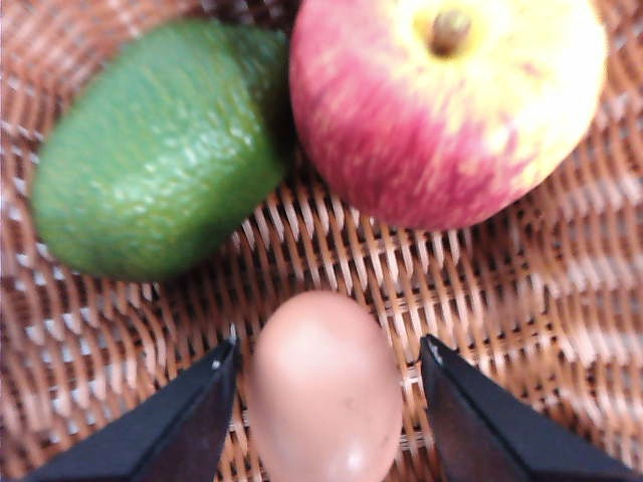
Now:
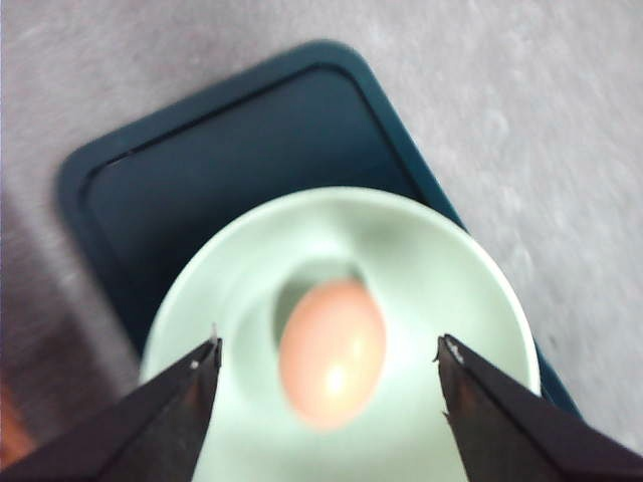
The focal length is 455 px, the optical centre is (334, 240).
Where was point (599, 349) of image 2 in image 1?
out of view
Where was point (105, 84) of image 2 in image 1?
out of view
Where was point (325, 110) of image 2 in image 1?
out of view
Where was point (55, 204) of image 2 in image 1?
out of view
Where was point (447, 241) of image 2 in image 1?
out of view
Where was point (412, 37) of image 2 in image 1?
out of view
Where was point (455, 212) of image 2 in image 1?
out of view
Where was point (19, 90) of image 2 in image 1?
out of view
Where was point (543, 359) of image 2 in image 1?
out of view
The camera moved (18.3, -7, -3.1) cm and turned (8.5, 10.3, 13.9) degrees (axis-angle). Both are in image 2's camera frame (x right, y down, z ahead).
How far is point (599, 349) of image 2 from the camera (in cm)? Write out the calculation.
Match in image 1: out of view, so can't triangulate
Depth ≈ 23.1 cm
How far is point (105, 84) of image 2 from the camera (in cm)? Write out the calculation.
Match in image 1: out of view, so can't triangulate
Depth ≈ 22.9 cm
